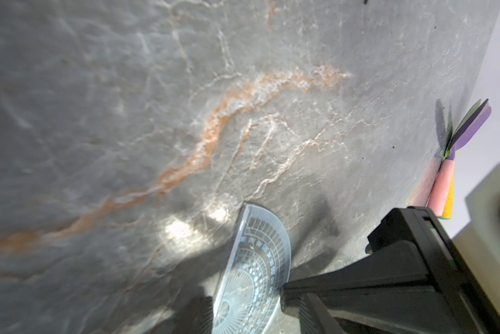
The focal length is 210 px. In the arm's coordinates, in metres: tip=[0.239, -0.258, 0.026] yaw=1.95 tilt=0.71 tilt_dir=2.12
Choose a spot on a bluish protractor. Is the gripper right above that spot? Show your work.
Bluish protractor: at (250, 288)
Spot straight below the gripper: (231, 285)
Gap right in the image ~ 0.012 m
Gap up in the image ~ -0.009 m
Image right, in the arm's axes = (cos(yaw), sin(yaw)) = (cos(1.95), sin(1.95)) = (-0.370, 0.929)
Image up, in the arm's axes = (-sin(yaw), cos(yaw)) = (-0.929, -0.370)
Move = gap right * image right + gap up * image up = 0.012 * (-0.370, 0.929) + (-0.009) * (-0.929, -0.370) = (0.004, 0.014) m
Target = tip + move = (0.239, -0.258) + (0.004, 0.014) = (0.243, -0.244) m
Distance to move = sqrt(0.004**2 + 0.014**2) = 0.015 m
Lined up (within 0.02 m)? 0.015 < 0.02, so yes
